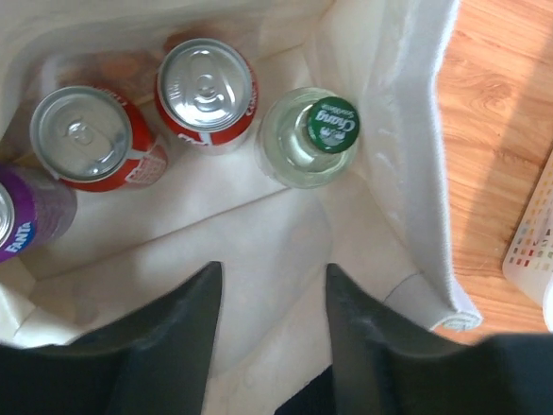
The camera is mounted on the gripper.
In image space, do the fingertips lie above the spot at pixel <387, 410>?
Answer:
Yes.
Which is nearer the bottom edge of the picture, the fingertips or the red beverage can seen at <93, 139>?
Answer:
The fingertips.
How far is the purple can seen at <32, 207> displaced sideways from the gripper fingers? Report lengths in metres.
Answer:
Left 0.155 m.
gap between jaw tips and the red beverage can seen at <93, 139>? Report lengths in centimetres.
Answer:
14.0 cm.
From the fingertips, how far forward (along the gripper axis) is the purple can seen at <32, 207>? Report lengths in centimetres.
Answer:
7.5 cm.
